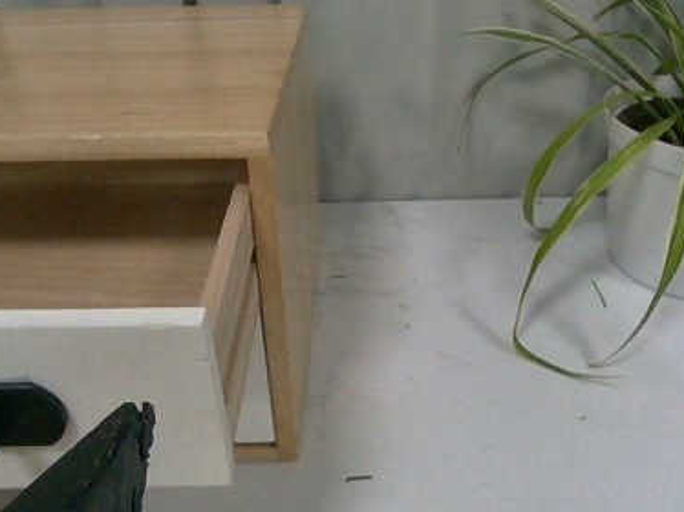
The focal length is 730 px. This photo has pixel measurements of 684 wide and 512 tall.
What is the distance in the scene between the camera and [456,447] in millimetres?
446

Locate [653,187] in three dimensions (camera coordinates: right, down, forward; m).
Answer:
(0.231, -0.051, 0.532)

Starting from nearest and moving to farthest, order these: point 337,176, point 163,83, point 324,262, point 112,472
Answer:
point 112,472
point 163,83
point 324,262
point 337,176

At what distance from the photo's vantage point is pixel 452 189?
708 millimetres

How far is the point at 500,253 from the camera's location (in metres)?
0.634

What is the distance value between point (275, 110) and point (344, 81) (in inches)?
12.01

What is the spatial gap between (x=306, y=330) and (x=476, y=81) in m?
0.293

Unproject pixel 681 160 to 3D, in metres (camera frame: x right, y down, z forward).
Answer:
(0.235, -0.067, 0.497)

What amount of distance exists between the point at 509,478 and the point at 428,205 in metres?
0.338

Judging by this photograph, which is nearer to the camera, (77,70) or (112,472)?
(112,472)

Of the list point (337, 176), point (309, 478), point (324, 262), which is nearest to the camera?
point (309, 478)

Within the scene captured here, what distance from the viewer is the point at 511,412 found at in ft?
1.539

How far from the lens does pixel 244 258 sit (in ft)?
1.050

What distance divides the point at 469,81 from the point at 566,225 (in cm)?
20.2

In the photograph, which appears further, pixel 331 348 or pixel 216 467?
pixel 331 348

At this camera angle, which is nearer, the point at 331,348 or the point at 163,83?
the point at 163,83

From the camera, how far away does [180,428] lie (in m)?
0.254

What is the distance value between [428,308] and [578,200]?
145 millimetres

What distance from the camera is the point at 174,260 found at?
386 millimetres

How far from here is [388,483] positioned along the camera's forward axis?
0.422 meters

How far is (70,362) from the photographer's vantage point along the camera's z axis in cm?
23.7

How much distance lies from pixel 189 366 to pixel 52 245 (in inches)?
7.83

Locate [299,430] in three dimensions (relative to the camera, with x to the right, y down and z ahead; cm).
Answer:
(-2.6, 10.5, 44.1)
